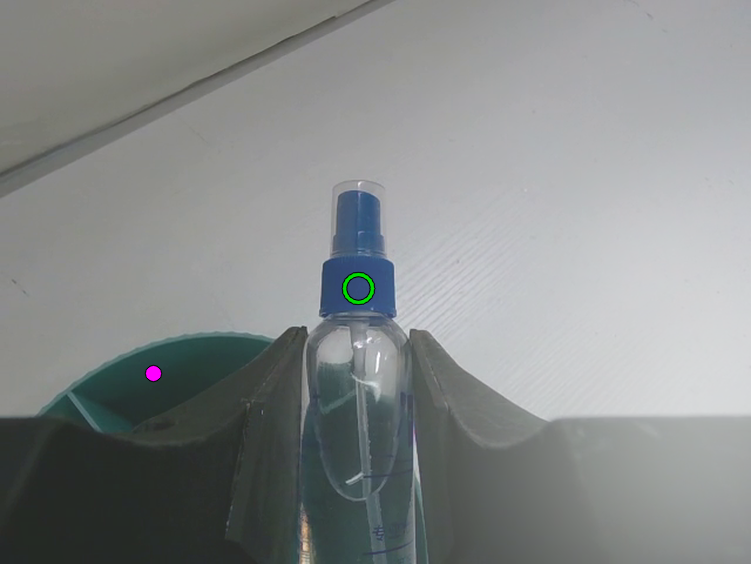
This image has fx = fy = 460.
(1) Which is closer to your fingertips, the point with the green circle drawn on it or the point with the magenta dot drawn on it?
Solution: the point with the green circle drawn on it
